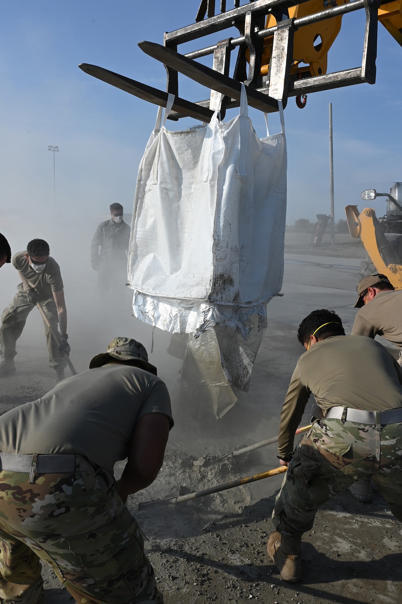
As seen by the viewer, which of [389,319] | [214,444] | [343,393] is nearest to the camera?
[343,393]

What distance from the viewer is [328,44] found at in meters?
3.17

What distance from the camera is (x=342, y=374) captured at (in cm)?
226

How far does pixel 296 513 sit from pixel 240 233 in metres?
1.62

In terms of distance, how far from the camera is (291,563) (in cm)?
246

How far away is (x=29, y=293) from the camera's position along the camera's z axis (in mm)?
5591

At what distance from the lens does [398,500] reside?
2.17 meters

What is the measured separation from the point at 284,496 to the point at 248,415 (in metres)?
1.97

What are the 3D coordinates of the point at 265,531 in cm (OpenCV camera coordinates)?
(42, 149, 290)

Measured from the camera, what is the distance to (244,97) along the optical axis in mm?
2475

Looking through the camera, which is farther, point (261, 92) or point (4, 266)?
point (4, 266)

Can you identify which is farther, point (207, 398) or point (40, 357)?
point (40, 357)

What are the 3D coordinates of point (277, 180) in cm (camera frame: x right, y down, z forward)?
(51, -81, 294)

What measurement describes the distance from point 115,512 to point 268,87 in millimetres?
2422

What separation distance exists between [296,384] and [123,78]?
1955 mm

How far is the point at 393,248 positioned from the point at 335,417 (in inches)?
278

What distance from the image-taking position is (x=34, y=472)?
5.09 ft

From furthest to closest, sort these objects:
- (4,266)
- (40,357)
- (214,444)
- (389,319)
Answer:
(4,266), (40,357), (214,444), (389,319)

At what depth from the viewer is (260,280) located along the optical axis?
9.58 ft

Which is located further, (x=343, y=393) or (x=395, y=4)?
(x=395, y=4)

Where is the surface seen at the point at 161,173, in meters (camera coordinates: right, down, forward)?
(-0.26, -0.84, 2.85)

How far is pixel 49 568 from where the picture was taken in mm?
2550

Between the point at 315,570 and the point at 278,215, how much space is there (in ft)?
7.13
